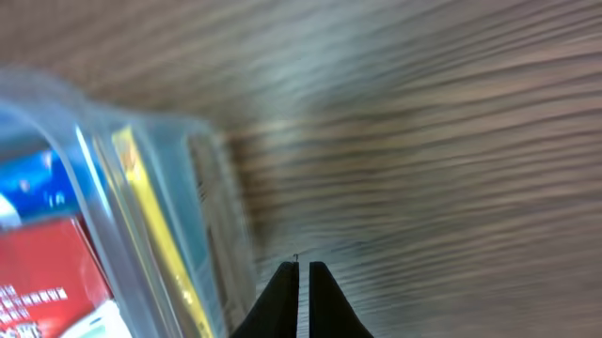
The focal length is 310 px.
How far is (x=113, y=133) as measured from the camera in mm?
170

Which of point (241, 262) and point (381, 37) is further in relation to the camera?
point (241, 262)

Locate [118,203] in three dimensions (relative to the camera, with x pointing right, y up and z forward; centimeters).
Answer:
(-8.7, -1.7, 14.6)

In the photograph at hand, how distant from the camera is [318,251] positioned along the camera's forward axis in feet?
0.569

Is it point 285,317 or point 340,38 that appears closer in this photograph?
point 285,317

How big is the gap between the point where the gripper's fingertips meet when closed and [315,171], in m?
0.078

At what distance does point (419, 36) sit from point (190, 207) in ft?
0.493

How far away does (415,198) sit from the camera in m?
0.163

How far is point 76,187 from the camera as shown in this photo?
13.6 centimetres

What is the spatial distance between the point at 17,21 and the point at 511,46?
0.842 feet

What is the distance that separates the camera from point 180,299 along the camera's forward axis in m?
0.173

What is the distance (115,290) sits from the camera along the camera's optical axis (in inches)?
5.82

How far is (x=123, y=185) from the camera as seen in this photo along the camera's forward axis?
0.473 feet

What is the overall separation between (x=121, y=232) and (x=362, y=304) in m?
0.136

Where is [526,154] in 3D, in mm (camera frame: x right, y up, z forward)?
(116, 7, 154)

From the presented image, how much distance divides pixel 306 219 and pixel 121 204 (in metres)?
0.094

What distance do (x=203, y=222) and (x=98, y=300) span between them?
0.201ft

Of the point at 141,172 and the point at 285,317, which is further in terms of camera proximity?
the point at 141,172

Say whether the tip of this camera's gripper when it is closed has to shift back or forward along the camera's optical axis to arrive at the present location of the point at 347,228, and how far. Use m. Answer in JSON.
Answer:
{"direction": "forward", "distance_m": 0.075}

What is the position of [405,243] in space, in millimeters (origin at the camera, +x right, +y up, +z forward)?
(59, -42, 168)

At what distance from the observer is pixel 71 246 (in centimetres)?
13.8

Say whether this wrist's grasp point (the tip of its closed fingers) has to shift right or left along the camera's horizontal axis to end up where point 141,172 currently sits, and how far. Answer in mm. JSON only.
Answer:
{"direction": "left", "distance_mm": 75}

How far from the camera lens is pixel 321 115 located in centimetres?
16.0

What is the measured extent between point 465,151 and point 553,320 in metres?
0.110

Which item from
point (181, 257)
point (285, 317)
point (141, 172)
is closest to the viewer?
point (285, 317)

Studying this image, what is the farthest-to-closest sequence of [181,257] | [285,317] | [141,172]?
[181,257] > [141,172] > [285,317]

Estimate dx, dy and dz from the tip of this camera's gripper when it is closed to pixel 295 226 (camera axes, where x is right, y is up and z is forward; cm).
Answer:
(-0.1, 0.2, 7.7)
